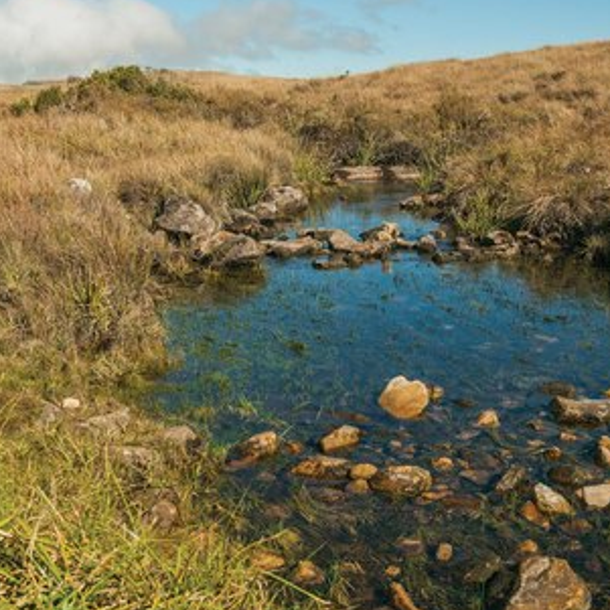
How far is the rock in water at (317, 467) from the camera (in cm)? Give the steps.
Opposite edges: (292, 467), (350, 467)
Physical size: about 39.7 cm
Size in the image = 350 - 292 = 58 px
Focal length: about 700 px
Distance = focal length * physical size / size in the image = 700 * 39.7 / 58 = 479.1 cm
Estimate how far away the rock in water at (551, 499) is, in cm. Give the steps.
Opposite edges: (532, 488), (573, 514)
Physical size: about 30.1 cm
Size in the image = sqrt((573 - 532)^2 + (514 - 488)^2) = 49 px
Distance = focal length * physical size / size in the image = 700 * 30.1 / 49 = 430.0 cm
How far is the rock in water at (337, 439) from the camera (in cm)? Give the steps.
Opposite edges: (319, 447), (361, 431)
Physical size: about 32.3 cm
Size in the image = sqrt((361 - 319)^2 + (447 - 431)^2) = 45 px
Distance = focal length * physical size / size in the image = 700 * 32.3 / 45 = 502.4 cm
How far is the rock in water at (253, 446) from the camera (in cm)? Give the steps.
Opposite edges: (233, 452), (280, 439)
Physical size: about 35.2 cm
Size in the image = sqrt((280 - 233)^2 + (452 - 439)^2) = 49 px
Distance = focal length * physical size / size in the image = 700 * 35.2 / 49 = 502.9 cm
